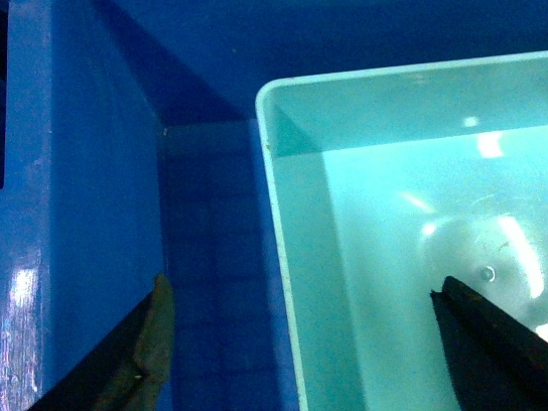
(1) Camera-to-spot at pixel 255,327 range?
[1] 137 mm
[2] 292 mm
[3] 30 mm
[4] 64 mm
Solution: 2
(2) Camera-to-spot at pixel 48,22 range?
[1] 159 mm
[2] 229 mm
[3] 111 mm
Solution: 1
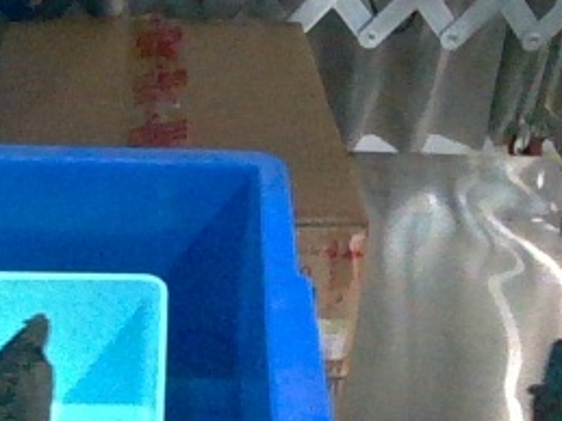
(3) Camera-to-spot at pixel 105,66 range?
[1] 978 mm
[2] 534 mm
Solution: 1
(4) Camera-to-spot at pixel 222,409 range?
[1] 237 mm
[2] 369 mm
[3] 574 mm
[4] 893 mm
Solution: 3
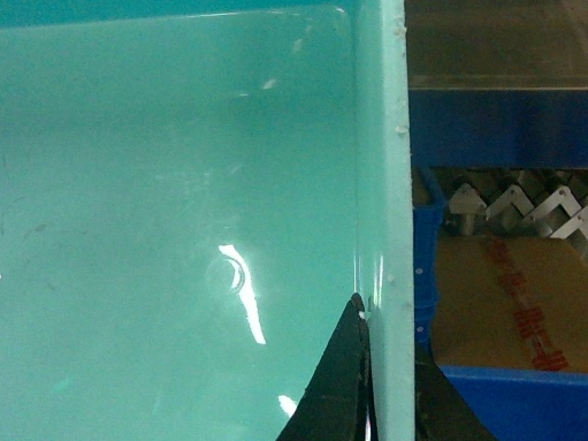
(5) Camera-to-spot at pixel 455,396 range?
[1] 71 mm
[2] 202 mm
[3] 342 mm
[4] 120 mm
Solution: 1
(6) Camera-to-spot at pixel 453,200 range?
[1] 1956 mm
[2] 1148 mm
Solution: 2
